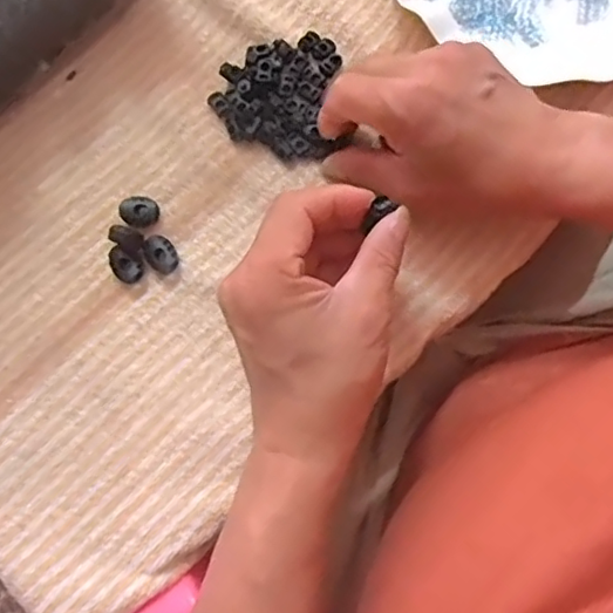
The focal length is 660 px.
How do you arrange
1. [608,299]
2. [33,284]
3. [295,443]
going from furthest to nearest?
[608,299], [33,284], [295,443]

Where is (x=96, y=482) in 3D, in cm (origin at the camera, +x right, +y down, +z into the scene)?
(-11.5, 9.6, 36.8)

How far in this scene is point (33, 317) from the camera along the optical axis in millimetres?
382

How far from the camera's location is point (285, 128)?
1.277 ft

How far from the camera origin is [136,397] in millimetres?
374

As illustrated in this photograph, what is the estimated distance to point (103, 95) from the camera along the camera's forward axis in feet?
1.32

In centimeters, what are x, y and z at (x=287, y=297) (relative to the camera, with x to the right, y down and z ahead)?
(-0.8, -0.4, 28.9)

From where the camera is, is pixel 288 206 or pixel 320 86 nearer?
pixel 288 206

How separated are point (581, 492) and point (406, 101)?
19.3cm

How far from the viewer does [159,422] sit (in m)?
0.37

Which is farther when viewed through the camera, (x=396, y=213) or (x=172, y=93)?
(x=172, y=93)

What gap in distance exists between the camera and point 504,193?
12.99 inches

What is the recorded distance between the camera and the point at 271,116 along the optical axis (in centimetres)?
39.0

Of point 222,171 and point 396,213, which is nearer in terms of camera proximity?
point 396,213

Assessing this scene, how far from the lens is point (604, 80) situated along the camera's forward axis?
0.37 metres

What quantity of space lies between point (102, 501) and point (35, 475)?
41 millimetres

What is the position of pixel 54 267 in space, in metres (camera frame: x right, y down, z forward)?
(-0.148, -0.023, 0.387)

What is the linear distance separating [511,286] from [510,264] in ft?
0.30

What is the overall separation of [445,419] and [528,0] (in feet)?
0.85

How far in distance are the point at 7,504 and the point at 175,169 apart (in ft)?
0.69

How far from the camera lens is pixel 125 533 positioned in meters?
0.36

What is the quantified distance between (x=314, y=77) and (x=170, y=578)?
0.971ft

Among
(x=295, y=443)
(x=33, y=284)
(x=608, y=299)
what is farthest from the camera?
(x=608, y=299)
